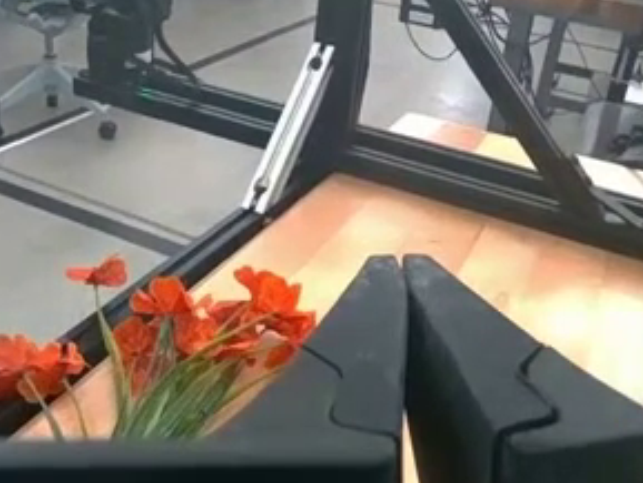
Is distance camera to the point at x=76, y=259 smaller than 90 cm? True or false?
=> false
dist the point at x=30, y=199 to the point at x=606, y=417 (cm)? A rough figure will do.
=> 221
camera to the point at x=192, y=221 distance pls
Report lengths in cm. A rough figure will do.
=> 207
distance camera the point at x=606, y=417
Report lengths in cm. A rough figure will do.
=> 6
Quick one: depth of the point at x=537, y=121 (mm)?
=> 537
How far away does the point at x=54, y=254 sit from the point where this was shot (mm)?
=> 1854
